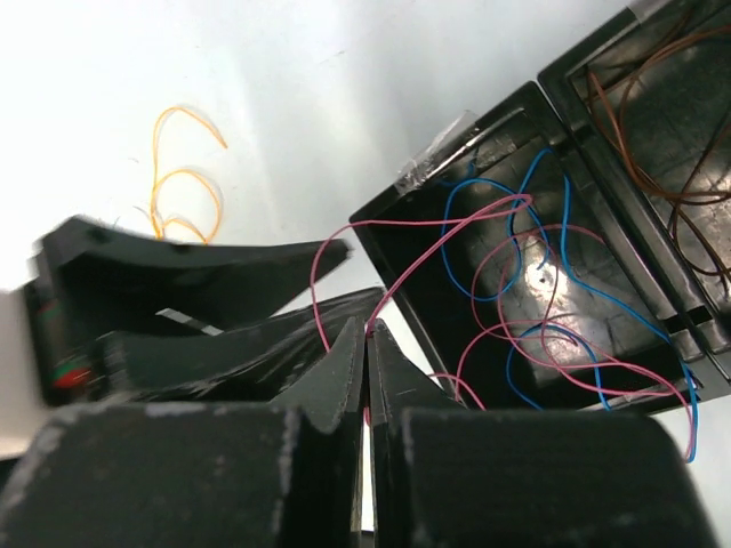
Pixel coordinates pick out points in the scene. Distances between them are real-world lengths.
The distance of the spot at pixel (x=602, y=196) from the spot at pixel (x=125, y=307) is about 20.1 cm.
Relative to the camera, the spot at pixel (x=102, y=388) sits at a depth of 12.5 cm.
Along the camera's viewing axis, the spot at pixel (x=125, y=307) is 17.1 cm out.
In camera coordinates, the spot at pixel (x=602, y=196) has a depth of 19.0 cm.
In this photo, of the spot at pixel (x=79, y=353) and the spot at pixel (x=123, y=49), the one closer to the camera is the spot at pixel (x=79, y=353).
